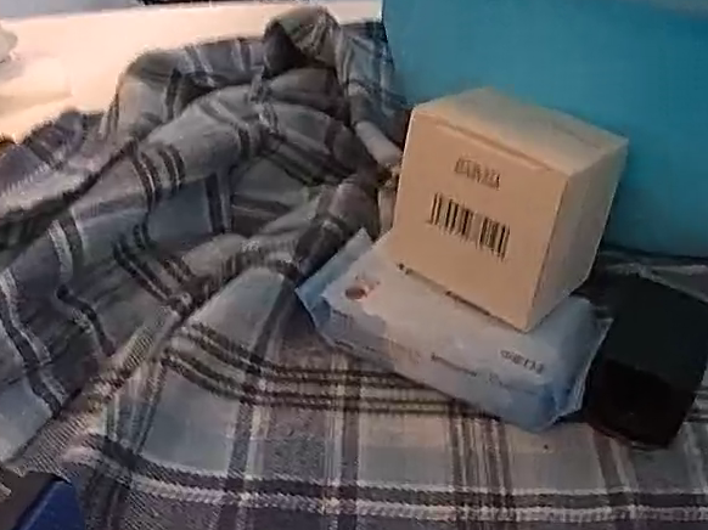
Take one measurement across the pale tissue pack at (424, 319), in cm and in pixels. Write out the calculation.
True size ≈ 8.7 cm
Edges: (309, 280), (585, 374)
Size in the image = √((585 - 309)² + (374 - 280)²) = 292 px
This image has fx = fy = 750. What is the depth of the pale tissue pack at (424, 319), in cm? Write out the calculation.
Depth = focal length · true size / size in the image = 750 · 8.7 / 292 = 22.3 cm
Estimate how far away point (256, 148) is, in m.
0.27
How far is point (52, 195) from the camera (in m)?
0.22
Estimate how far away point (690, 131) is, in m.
0.21
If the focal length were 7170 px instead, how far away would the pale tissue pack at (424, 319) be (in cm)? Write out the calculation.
Depth = focal length · true size / size in the image = 7170 · 8.7 / 292 = 213.6 cm
